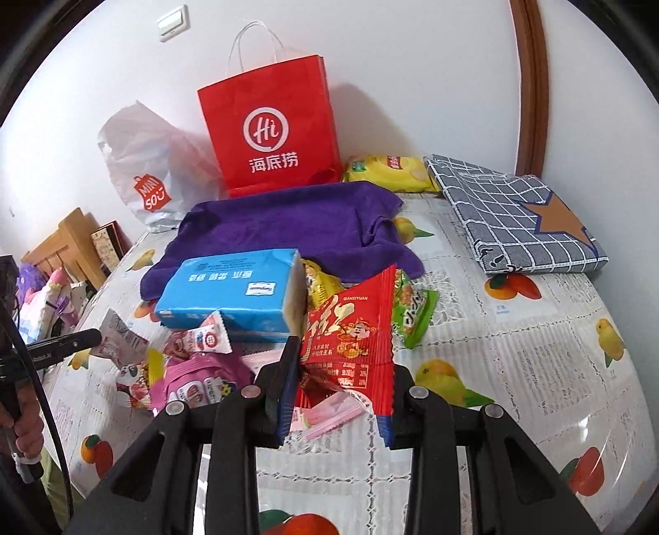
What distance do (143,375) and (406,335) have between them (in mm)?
239

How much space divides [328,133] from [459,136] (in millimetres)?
316

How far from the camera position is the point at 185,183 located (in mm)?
415

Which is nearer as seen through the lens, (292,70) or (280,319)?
(280,319)

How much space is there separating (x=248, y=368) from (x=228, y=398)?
0.149 meters

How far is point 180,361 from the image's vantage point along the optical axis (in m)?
0.169

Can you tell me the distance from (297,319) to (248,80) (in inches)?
15.19

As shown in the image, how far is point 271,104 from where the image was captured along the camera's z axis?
1.099ft

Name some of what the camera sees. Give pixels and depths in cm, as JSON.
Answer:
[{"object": "red snack packet", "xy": [350, 333], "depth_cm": 8.7}, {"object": "green snack bag", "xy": [412, 312], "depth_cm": 22.2}]

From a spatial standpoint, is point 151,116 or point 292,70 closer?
point 292,70

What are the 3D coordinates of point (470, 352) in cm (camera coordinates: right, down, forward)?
(12.5, 6.7, 20.4)

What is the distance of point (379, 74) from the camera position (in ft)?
1.264

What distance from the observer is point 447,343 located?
0.215 meters

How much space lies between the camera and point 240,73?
0.954 feet

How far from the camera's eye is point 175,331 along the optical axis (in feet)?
0.779

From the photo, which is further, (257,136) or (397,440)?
(257,136)

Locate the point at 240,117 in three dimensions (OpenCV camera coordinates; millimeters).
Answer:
(-165, -281, 352)

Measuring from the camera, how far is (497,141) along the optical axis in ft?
1.459
